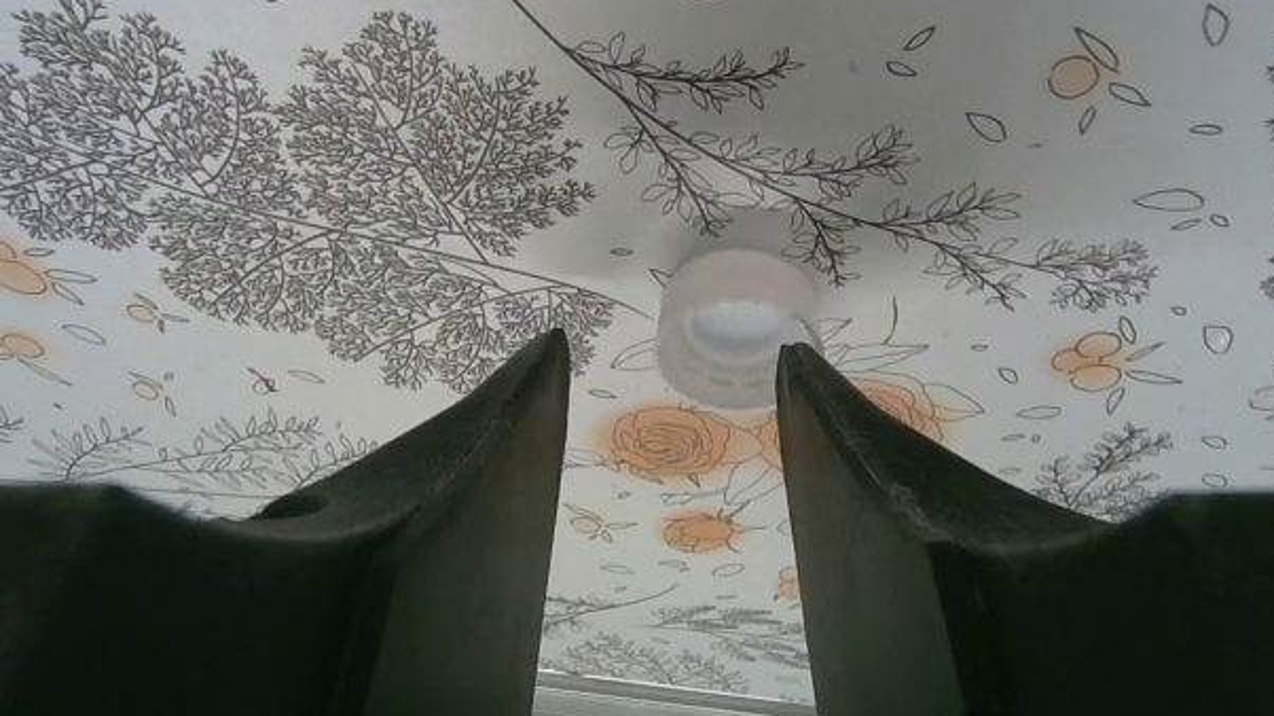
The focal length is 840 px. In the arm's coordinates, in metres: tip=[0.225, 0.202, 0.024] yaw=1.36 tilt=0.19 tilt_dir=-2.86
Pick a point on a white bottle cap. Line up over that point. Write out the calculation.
White bottle cap: pixel (737, 318)
Spot straight below the gripper: (677, 312)
Error right in the picture ≈ 0.012 m
Error up in the picture ≈ -0.002 m
Picture right, in the arm's axes = (cos(yaw), sin(yaw)) = (cos(1.36), sin(1.36)) = (0.209, 0.978)
Picture up, in the arm's axes = (-sin(yaw), cos(yaw)) = (-0.978, 0.209)
Move = error right · picture right + error up · picture up = 0.012 · (0.209, 0.978) + (-0.002) · (-0.978, 0.209) = (0.004, 0.011) m
Goal = tip + move = (0.225, 0.202) + (0.004, 0.011) = (0.229, 0.213) m
Length of the move = √(0.004² + 0.011²) = 0.012 m
Already lined up (within 0.02 m)? 0.012 < 0.02, so yes
